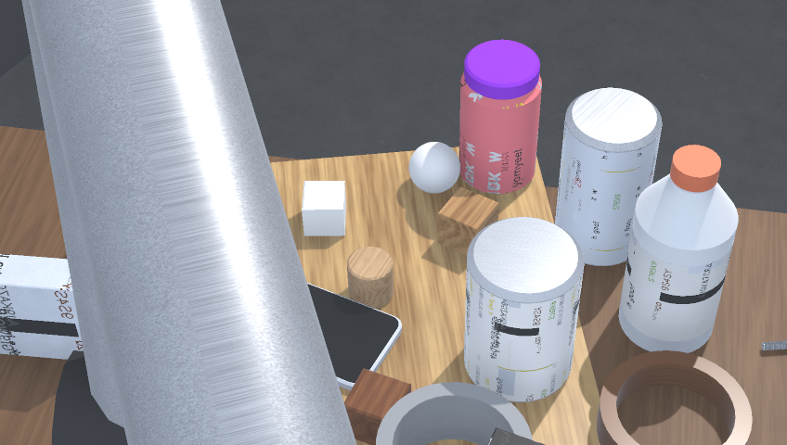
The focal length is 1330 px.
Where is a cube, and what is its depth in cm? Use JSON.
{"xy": [324, 208], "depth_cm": 98.7}
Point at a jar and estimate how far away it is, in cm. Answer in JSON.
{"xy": [499, 116], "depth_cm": 97.2}
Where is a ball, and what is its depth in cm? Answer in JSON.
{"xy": [434, 167], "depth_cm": 101.0}
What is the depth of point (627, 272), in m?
0.906
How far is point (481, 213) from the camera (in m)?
0.976
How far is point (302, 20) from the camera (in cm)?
261.9
